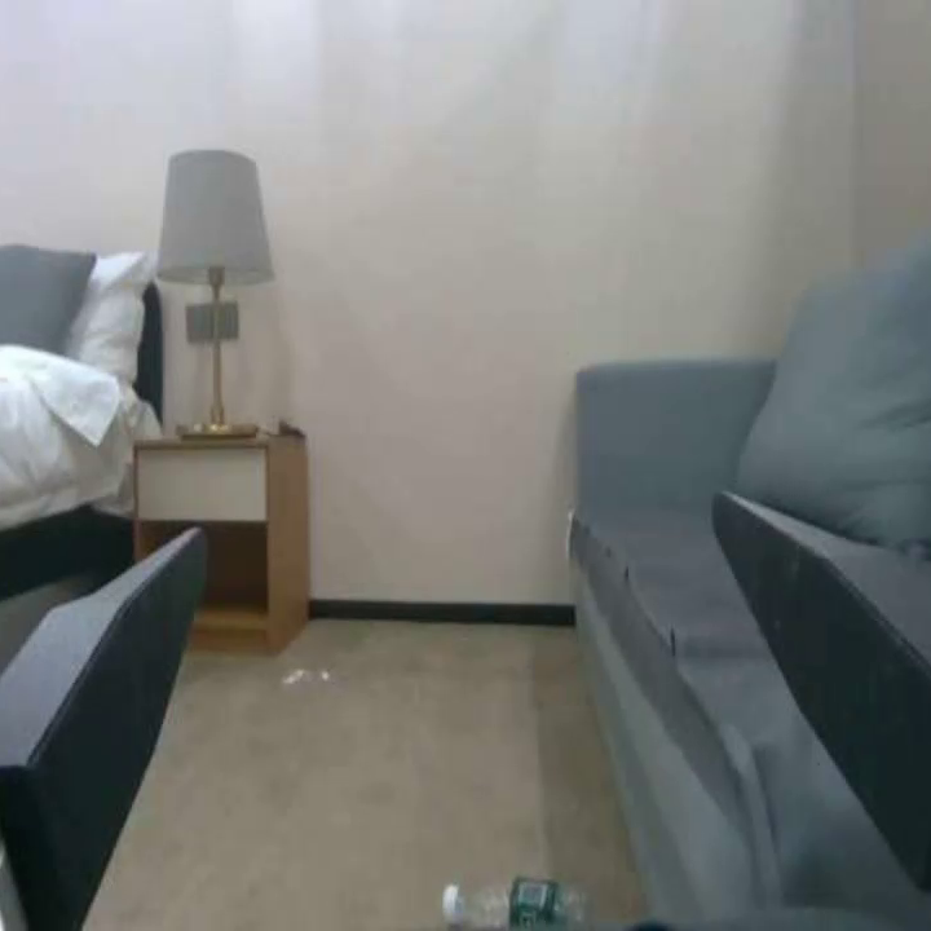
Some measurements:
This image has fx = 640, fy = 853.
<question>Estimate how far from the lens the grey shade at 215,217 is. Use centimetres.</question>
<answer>168.4cm.</answer>
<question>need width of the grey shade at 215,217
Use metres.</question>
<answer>0.264m.</answer>
